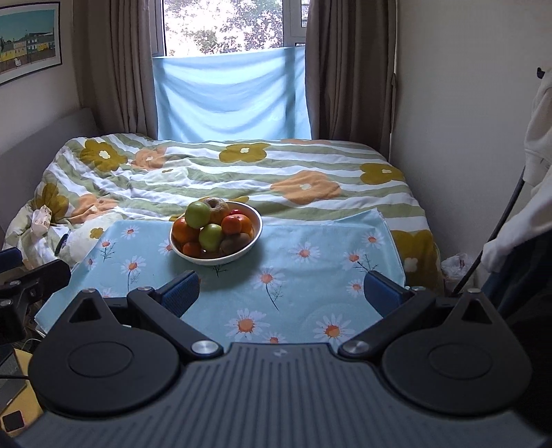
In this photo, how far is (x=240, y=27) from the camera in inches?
54.45

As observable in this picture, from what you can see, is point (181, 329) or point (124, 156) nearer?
point (181, 329)

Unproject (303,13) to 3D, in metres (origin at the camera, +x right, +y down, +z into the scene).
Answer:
(0.157, -1.286, 1.302)

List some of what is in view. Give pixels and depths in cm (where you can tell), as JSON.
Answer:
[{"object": "tan fruit", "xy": [216, 206], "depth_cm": 53.7}, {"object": "white bowl", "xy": [254, 241], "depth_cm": 48.1}, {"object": "flowered duvet", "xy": [242, 172], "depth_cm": 117.7}, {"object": "white garment", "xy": [542, 138]}, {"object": "light blue daisy-print cloth", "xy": [311, 262], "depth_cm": 47.9}, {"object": "brown kiwi", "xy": [235, 242], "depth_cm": 46.7}]

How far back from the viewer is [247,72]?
5.042ft

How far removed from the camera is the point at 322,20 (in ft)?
3.911

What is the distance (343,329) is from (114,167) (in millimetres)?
1400

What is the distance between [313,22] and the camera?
1.194 meters

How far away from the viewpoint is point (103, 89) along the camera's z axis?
1.351 m

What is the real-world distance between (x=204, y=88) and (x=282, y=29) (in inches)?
26.55

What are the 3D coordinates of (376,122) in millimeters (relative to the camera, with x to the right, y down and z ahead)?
(630, -574, 1510)

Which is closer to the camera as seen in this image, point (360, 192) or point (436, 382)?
point (436, 382)

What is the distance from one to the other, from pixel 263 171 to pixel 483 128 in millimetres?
952

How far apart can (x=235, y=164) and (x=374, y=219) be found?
0.842 m

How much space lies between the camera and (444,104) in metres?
0.856

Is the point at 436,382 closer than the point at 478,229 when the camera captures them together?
Yes

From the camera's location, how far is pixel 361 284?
0.427 meters

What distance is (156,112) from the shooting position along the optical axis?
1.629 m
